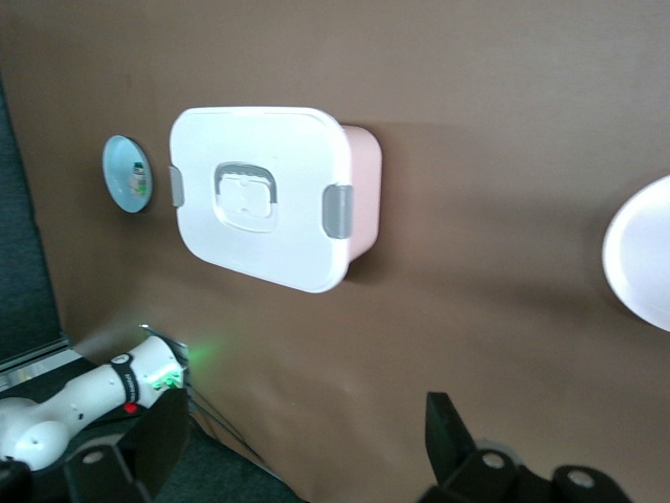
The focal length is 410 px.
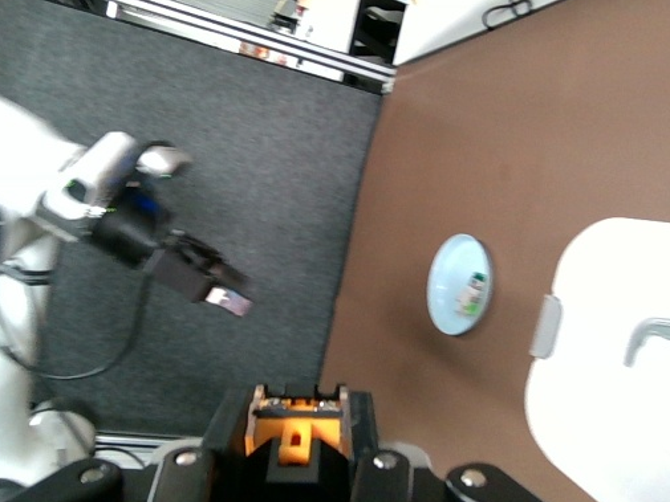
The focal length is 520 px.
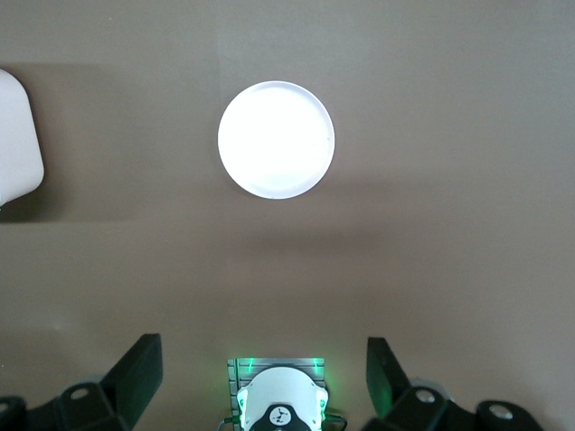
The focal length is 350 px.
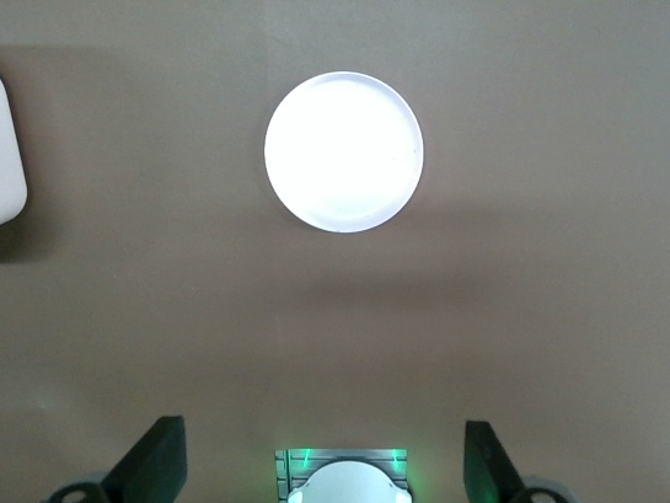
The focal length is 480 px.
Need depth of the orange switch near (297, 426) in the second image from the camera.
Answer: 134 millimeters
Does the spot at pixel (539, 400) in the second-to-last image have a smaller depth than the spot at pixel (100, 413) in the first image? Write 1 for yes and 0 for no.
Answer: 1
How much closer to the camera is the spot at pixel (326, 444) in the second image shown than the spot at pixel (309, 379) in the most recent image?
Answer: 541 millimeters
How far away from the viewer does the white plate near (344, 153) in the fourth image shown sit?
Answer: 573 millimeters
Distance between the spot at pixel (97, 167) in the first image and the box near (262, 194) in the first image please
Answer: 771 millimeters
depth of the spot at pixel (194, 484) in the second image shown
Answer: 108 millimeters
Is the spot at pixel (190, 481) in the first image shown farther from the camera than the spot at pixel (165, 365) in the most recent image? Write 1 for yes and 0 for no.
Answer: 1
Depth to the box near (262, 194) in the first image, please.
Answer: 555 millimeters
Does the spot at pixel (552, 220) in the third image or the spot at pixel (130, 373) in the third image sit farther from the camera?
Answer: the spot at pixel (552, 220) in the third image
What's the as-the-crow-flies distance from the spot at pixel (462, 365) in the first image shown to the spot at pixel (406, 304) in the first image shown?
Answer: 126 millimeters
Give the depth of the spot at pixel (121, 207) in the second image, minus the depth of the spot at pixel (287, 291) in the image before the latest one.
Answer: -230 millimeters
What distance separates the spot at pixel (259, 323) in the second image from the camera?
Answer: 1563 millimeters
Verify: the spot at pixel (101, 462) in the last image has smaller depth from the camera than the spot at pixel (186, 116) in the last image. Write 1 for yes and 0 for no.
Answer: 0
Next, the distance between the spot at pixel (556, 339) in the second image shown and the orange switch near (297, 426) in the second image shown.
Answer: 434 millimeters
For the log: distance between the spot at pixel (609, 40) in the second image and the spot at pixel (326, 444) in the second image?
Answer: 782 millimeters
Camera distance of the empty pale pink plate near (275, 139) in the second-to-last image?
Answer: 572 millimeters
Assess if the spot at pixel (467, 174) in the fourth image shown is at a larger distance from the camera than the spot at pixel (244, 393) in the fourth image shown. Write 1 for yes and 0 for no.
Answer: 0
